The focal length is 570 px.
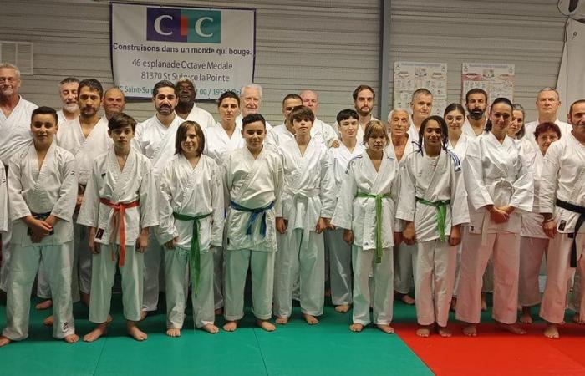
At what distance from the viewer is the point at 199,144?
454cm

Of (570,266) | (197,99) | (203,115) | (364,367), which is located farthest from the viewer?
(197,99)

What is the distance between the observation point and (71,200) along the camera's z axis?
14.0 ft

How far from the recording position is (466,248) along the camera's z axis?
15.6 feet

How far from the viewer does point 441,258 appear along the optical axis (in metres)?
4.60

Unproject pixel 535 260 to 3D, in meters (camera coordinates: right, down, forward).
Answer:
(2.25, 0.67, 5.28)

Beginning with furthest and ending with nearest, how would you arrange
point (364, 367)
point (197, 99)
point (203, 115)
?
point (197, 99), point (203, 115), point (364, 367)

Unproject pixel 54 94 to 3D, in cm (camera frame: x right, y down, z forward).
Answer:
(-287, -114, 688)

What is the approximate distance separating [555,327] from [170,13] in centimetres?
539

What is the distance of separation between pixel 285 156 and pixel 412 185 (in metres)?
1.15

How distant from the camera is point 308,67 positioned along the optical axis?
288 inches

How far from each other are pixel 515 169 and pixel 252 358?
8.53 ft

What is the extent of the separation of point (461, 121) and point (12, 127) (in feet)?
12.9

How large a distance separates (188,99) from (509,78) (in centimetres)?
449

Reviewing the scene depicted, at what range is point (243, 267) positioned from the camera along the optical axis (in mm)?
4723

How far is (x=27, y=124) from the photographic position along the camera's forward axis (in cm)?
493

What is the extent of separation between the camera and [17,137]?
193 inches

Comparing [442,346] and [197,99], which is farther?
[197,99]

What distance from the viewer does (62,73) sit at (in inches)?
271

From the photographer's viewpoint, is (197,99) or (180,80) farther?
(197,99)

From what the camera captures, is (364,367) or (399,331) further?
(399,331)

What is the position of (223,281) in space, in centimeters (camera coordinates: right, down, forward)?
(-64, 86, 525)

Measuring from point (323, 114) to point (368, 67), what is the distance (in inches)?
33.5
